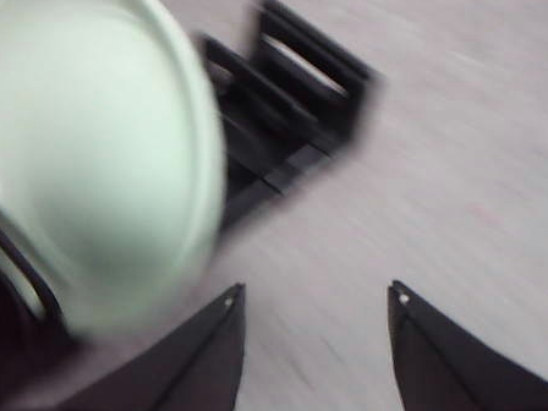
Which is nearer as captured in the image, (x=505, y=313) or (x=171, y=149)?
(x=171, y=149)

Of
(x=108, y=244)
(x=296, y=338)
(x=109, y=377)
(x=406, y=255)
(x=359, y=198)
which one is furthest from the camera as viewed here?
(x=359, y=198)

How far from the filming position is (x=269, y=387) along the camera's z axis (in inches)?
13.45

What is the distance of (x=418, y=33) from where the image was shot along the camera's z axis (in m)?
0.54

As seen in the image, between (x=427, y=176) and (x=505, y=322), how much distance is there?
12.7 centimetres

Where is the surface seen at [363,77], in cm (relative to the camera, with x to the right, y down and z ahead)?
(6.4, -9.2, 39.2)

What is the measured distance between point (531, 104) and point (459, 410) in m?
0.47

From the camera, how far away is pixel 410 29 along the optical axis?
0.54m

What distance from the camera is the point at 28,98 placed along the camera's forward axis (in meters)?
0.32

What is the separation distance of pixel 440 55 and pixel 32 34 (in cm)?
36.0

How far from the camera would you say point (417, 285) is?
38.3 centimetres

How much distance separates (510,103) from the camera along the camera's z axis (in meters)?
0.49

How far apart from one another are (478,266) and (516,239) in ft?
0.14

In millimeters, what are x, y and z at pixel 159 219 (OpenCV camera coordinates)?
(-56, 7, 281)

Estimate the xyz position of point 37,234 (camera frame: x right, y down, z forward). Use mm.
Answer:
(-132, 16, 325)

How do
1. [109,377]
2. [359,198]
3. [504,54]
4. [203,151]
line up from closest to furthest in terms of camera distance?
[109,377] → [203,151] → [359,198] → [504,54]

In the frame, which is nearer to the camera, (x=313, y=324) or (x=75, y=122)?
(x=75, y=122)

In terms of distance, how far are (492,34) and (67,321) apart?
46.3cm

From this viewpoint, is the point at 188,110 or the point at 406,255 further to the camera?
the point at 406,255

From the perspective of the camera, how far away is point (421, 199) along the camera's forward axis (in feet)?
1.39

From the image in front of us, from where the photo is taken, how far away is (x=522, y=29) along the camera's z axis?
54.7 cm

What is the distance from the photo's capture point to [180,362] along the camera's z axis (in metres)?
0.09

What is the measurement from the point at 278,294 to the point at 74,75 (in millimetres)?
183
